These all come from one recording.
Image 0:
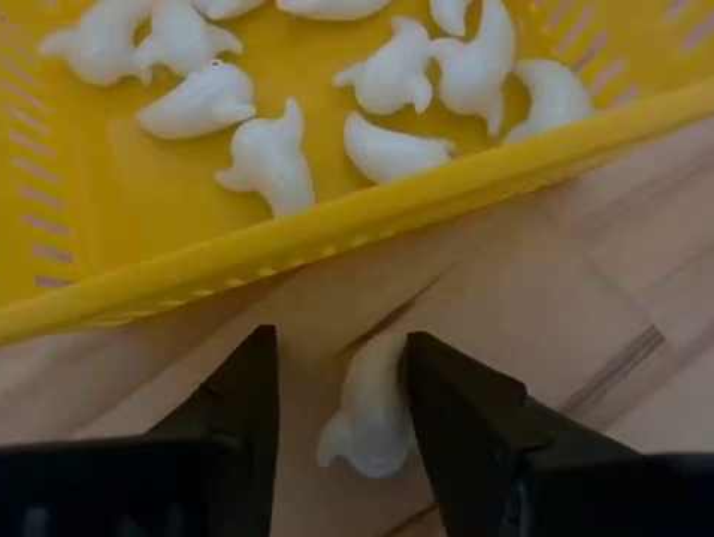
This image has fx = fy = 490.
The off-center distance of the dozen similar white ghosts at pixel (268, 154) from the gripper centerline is 2.2 cm left.
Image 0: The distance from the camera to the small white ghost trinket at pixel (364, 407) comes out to 9.7 cm.
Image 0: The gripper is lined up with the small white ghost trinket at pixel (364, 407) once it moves 0.2 cm left and 0.3 cm down.
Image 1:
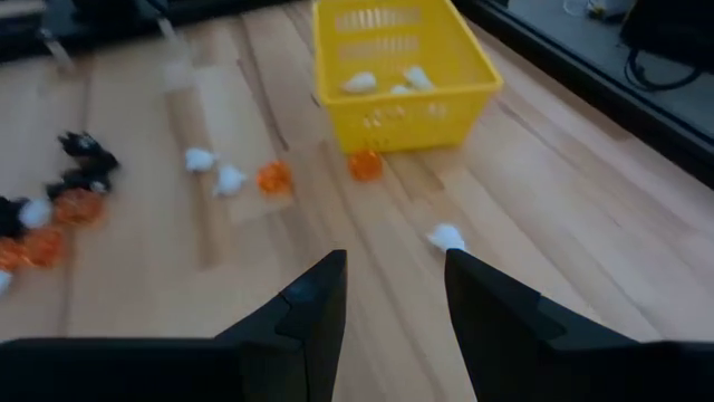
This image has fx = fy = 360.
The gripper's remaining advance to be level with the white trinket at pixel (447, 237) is 8.8 cm.
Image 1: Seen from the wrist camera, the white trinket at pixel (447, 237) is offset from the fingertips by 3.8 cm right.
